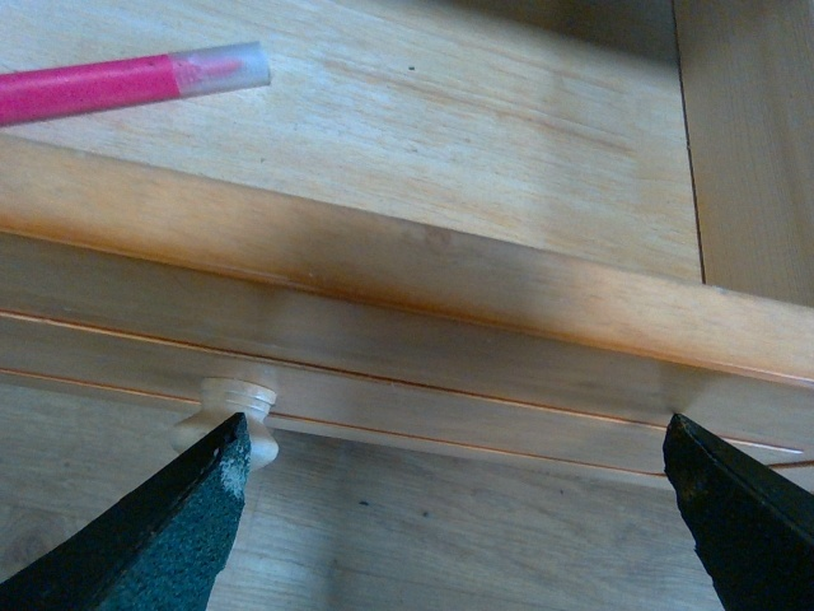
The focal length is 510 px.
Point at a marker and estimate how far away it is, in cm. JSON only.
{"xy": [121, 85], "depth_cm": 17.7}
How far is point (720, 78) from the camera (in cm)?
21.7
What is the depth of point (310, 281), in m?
0.066
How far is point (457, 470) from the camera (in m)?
0.455
